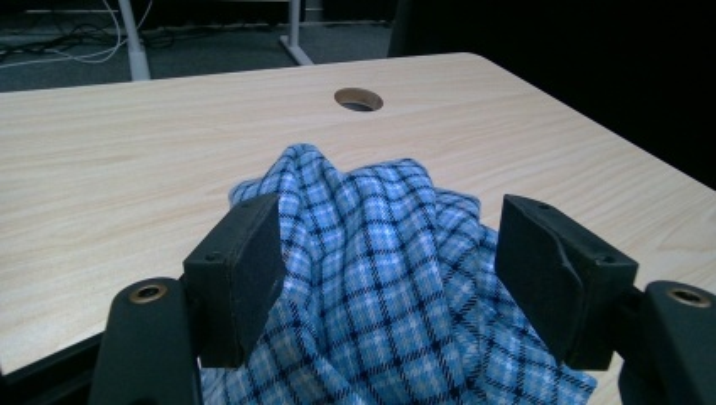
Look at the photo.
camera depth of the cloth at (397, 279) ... 11 cm.
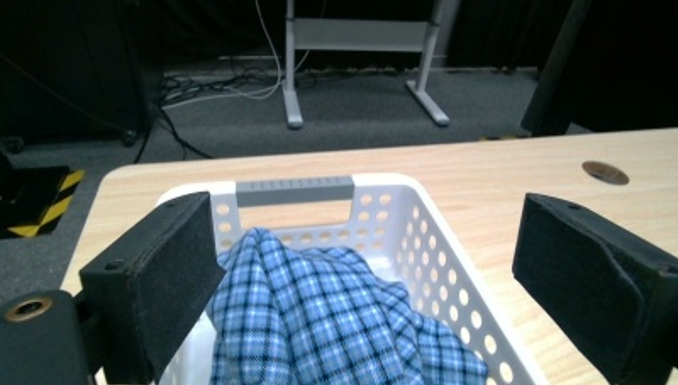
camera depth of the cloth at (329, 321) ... 15 cm.
